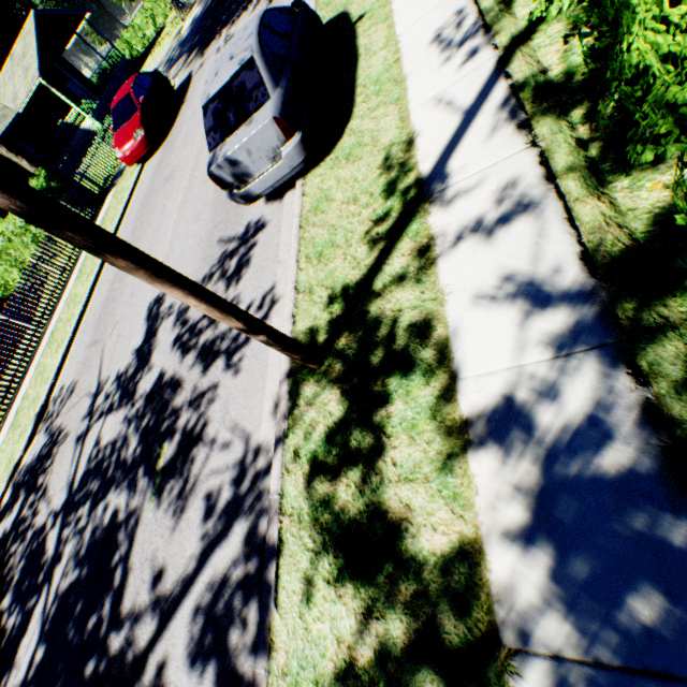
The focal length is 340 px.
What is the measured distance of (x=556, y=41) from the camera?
388 cm

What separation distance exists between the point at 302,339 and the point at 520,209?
2.67 m

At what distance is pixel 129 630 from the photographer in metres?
4.15

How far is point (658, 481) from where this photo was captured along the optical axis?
2.00 meters

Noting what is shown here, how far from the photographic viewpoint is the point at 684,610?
5.79ft

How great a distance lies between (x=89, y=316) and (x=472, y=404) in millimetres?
11440

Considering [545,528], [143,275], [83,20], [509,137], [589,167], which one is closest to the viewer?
[545,528]

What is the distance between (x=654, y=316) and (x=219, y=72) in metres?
6.73

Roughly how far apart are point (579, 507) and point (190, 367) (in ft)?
17.7

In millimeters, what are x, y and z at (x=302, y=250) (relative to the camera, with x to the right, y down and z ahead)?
(-599, -1345, 4977)

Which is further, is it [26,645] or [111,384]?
[111,384]

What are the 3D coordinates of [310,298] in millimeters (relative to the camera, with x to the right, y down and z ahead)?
(-423, -576, 4441)

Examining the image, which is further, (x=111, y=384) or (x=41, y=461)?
(x=41, y=461)

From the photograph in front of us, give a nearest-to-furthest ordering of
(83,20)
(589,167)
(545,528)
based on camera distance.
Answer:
(545,528), (589,167), (83,20)

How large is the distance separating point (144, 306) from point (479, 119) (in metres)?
7.54

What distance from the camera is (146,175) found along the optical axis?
42.9 feet

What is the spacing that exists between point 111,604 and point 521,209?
6773mm

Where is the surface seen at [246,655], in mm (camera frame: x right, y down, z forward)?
(-898, 2881, 3174)

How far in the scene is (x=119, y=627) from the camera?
14.0 feet

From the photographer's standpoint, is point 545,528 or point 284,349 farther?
point 284,349

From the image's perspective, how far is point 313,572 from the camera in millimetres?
2980

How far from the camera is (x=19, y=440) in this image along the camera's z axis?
29.7ft

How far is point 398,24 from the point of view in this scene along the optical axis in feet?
19.6
